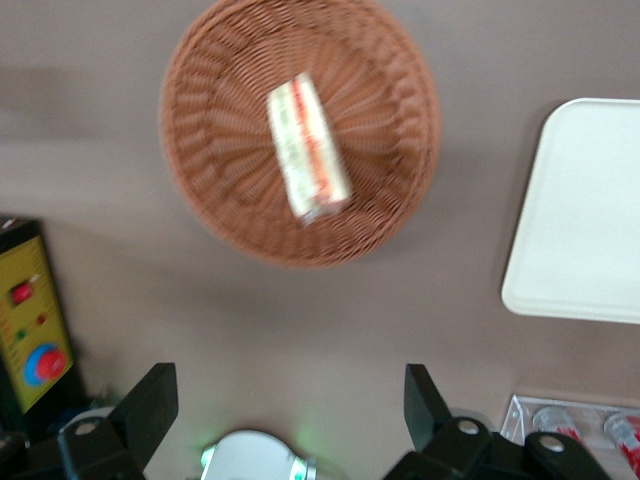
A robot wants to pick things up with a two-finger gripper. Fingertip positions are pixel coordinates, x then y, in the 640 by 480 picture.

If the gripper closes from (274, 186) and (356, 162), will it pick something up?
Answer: Yes

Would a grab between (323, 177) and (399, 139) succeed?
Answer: No

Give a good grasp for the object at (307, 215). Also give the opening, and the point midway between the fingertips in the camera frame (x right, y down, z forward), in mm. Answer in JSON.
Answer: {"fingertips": [[278, 175], [346, 155]], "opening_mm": 69, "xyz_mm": [-11, -76, 373]}

